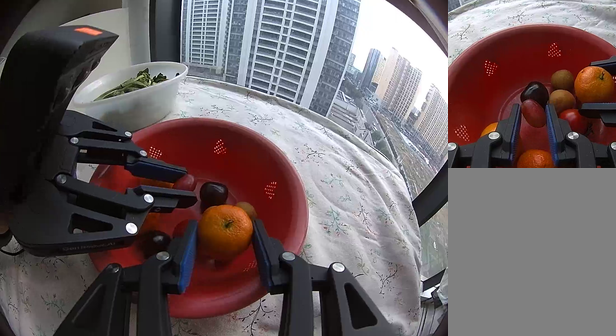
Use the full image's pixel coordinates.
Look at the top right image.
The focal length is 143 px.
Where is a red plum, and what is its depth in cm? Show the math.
Pixel: (533, 116)
Edges: (526, 121), (541, 106)
Size in the image = √((541 − 526)² + (121 − 106)²) = 21 px
True size ≈ 1.9 cm
Depth = focal length × true size / size in the image = 143 × 1.9 / 21 = 12.9 cm
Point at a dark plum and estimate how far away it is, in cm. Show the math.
Pixel: (534, 92)
Edges: (523, 90), (548, 98)
Size in the image = √((548 − 523)² + (98 − 90)²) = 26 px
True size ≈ 3.1 cm
Depth = focal length × true size / size in the image = 143 × 3.1 / 26 = 17.1 cm
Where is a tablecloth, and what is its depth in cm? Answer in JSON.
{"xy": [560, 2], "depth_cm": 38.2}
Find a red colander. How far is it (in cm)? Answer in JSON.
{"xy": [463, 86], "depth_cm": 14.6}
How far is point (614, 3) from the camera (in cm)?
37.8
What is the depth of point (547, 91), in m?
0.17
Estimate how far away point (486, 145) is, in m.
0.07
